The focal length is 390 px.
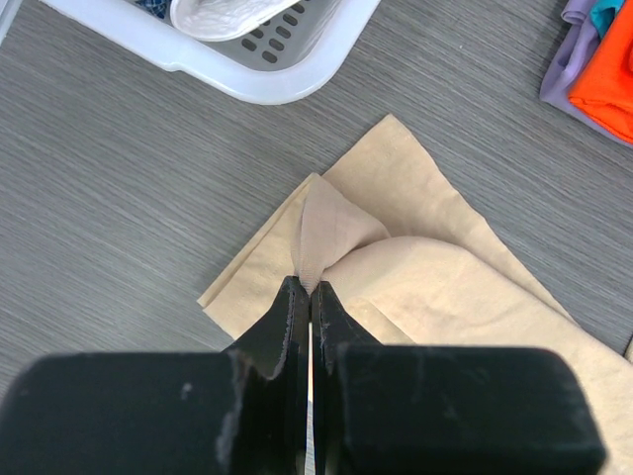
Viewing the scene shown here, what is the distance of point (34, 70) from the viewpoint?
0.260 m

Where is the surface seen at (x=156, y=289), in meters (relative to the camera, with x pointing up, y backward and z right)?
(-0.036, -0.276, -0.114)

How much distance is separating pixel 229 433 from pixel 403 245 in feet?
0.743

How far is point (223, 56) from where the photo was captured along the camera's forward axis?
0.547 feet

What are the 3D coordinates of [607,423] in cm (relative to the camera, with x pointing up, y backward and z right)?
(-13.8, -29.0, 21.9)

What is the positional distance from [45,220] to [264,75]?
0.669ft

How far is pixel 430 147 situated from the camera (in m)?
0.275

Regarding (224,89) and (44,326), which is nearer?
(224,89)

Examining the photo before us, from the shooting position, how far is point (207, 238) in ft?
0.899

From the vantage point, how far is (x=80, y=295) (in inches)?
10.79

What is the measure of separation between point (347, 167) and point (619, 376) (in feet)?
0.847

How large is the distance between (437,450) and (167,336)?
0.281 meters

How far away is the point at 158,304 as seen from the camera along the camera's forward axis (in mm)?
277

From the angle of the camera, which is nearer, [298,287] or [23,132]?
[298,287]

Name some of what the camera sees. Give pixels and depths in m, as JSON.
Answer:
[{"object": "tan cloth", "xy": [425, 287], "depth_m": 0.262}]

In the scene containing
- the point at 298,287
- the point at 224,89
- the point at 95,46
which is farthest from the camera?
the point at 95,46

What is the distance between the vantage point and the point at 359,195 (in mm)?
276

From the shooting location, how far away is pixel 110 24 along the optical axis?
0.162 m
